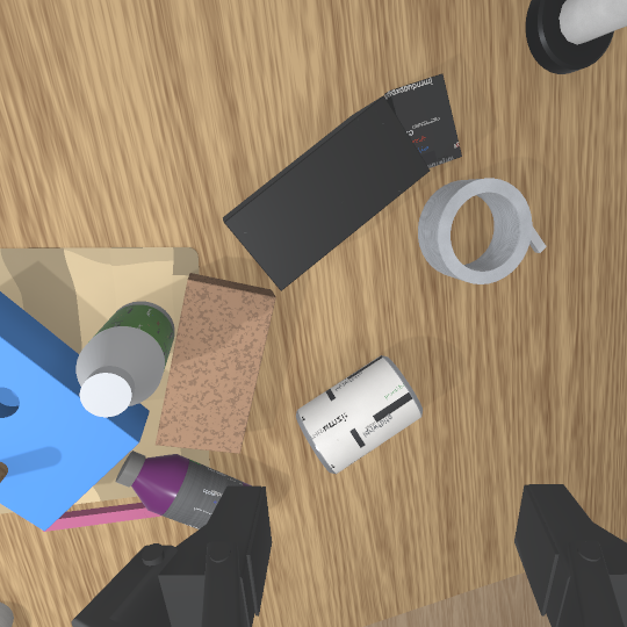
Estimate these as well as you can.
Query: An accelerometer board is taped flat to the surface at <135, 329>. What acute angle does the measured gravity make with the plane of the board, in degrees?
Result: 1
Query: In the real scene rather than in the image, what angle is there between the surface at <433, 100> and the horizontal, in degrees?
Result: 0
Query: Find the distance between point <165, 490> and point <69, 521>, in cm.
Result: 11.7
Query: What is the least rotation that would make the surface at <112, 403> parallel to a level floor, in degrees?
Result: 0
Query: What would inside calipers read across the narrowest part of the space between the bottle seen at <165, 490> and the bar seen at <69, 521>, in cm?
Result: 1.1
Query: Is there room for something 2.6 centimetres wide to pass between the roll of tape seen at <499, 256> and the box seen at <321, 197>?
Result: yep
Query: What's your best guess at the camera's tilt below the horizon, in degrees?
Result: 73
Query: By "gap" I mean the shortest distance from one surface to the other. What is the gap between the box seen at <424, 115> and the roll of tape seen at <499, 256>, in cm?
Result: 2.2
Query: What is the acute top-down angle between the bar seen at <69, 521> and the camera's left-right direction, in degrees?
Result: 1
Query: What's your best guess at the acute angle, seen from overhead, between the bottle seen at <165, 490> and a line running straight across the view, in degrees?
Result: 33
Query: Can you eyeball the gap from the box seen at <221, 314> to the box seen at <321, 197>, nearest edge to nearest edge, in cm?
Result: 1.4
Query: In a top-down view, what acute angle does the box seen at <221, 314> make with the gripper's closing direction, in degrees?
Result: 74
